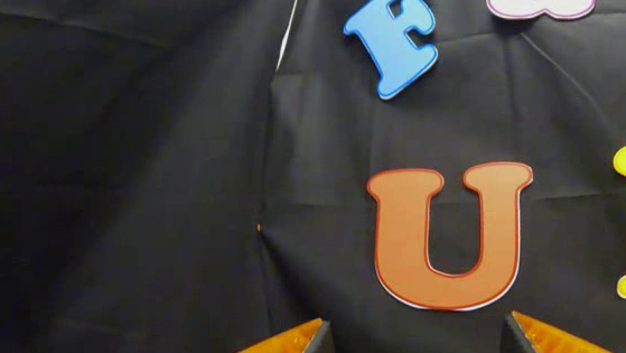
<question>How much distance lies between the spot at pixel x=255, y=18 and the spot at pixel x=168, y=19, point to point?
(A) 26 cm (B) 76 cm (C) 44 cm (D) 15 cm</question>
<answer>A</answer>
<question>How much distance lies between the spot at pixel x=288, y=195 and the spot at pixel x=492, y=102, point to point?
(A) 23 cm (B) 47 cm (C) 95 cm</question>
<answer>B</answer>
<question>How much distance lies between the spot at pixel x=346, y=10 and the spot at pixel x=374, y=145, point to point?
(A) 22 cm (B) 45 cm (C) 32 cm (D) 16 cm</question>
<answer>B</answer>
